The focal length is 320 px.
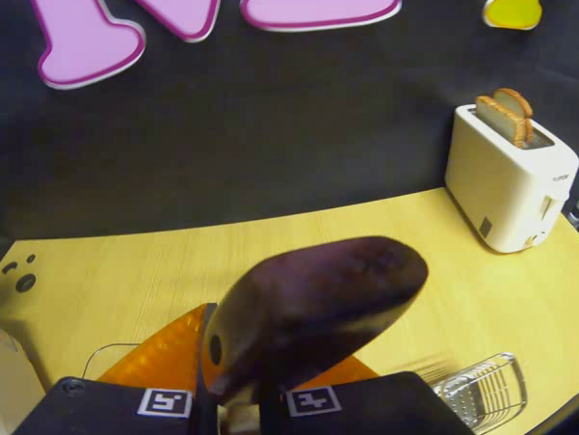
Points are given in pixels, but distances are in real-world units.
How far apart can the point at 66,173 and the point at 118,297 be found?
0.231 meters

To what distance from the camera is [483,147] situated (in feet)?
1.216

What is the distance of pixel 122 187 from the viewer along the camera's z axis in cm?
40.2

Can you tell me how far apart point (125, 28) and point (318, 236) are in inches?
16.07

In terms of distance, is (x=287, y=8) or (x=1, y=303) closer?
(x=287, y=8)

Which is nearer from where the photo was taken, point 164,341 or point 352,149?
point 164,341

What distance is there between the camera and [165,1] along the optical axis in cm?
19.0

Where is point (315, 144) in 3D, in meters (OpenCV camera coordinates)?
(0.037, -0.109, 0.405)

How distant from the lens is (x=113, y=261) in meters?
0.473

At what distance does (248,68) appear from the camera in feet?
0.932

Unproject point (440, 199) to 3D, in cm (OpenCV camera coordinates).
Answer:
(26.9, -2.7, 50.3)

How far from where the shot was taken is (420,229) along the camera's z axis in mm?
464

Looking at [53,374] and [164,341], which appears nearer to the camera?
[164,341]

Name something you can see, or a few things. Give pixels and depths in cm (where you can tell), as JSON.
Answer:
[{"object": "white toaster", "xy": [508, 181]}, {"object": "dark brown wooden spoon", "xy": [310, 316]}, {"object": "table", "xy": [146, 283], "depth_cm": 44.0}]

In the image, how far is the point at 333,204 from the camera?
522 mm

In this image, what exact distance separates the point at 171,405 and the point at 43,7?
0.337 m

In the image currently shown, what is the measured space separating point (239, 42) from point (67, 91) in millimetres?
193

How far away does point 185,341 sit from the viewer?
0.107 metres
